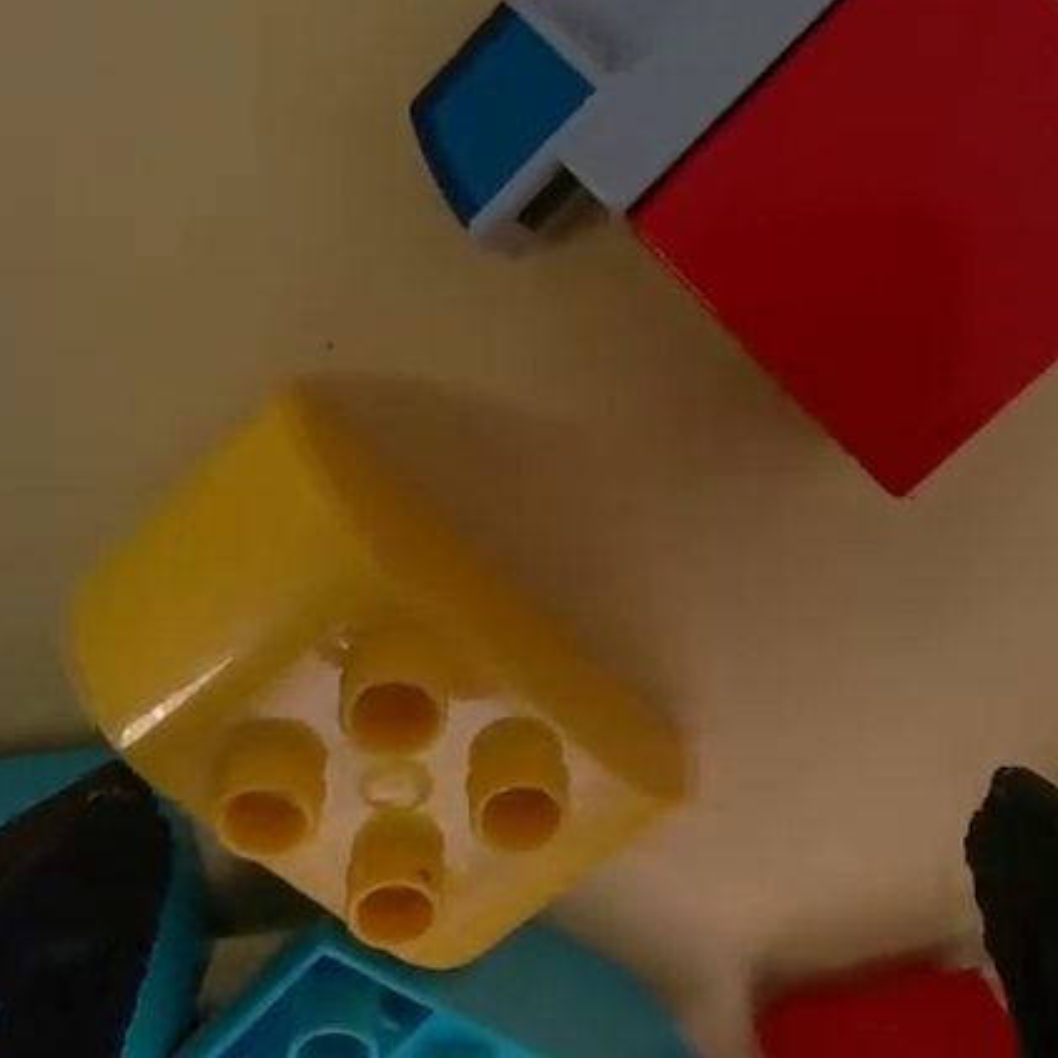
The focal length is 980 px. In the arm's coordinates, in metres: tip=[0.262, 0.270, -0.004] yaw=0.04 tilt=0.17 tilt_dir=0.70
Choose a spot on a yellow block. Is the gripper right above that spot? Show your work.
Yellow block: at (317, 670)
Where the gripper would land: (562, 816)
Error right in the image ≈ -0.022 m
Error up in the image ≈ 0.017 m
Image right, in the arm's axes = (cos(yaw), sin(yaw)) = (cos(0.04), sin(0.04)) = (0.999, 0.040)
Image up, in the arm's axes = (-sin(yaw), cos(yaw)) = (-0.040, 0.999)
Move = error right × image right + error up × image up = -0.022 × (0.999, 0.040) + 0.017 × (-0.040, 0.999) = (-0.023, 0.016) m
New position = tip + move = (0.262, 0.270) + (-0.023, 0.016) = (0.239, 0.286) m
Distance to move = √((-0.023)² + 0.016²) = 0.028 m
Lined up (within 0.02 m)? 0.028 ≥ 0.02, so no
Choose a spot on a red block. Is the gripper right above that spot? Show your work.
Red block: at (951, 181)
Where the gripper would land: (562, 816)
Error right in the image ≈ 0.028 m
Error up in the image ≈ 0.059 m
Image right, in the arm's axes = (cos(yaw), sin(yaw)) = (cos(0.04), sin(0.04)) = (0.999, 0.040)
Image up, in the arm's axes = (-sin(yaw), cos(yaw)) = (-0.040, 0.999)
Move = error right × image right + error up × image up = 0.028 × (0.999, 0.040) + 0.059 × (-0.040, 0.999) = (0.026, 0.060) m
New position = tip + move = (0.262, 0.270) + (0.026, 0.060) = (0.288, 0.330) m
Distance to move = √(0.026² + 0.060²) = 0.065 m
Lined up (within 0.02 m)? 0.065 ≥ 0.02, so no
